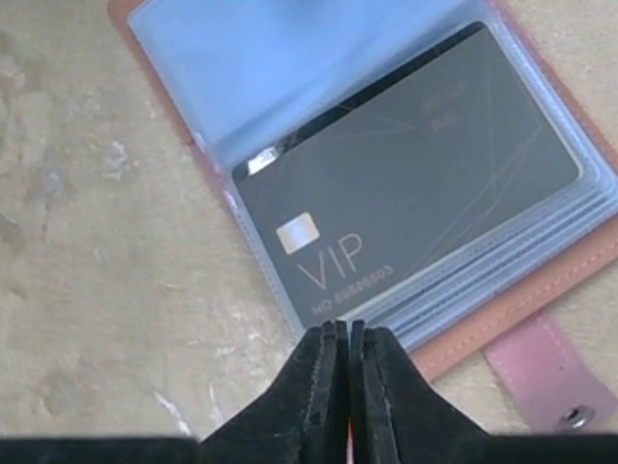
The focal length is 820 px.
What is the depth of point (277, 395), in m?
0.102
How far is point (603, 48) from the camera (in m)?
0.238
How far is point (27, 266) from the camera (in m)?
0.267
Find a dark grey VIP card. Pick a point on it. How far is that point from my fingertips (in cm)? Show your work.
Where the fingertips would meet: pixel (351, 307), depth ≈ 14.8 cm
Dark grey VIP card: pixel (432, 155), depth ≈ 22.6 cm
Ahead = object depth − fingertip depth = 22.6 − 14.8 = 7.8 cm
Right of the fingertips ≈ 2.1 cm
Down from the fingertips ≈ -2.8 cm
Straight-line distance = √(ahead² + right² + down²) = √(7.8² + 2.1² + (-2.8)²) = 8.5 cm
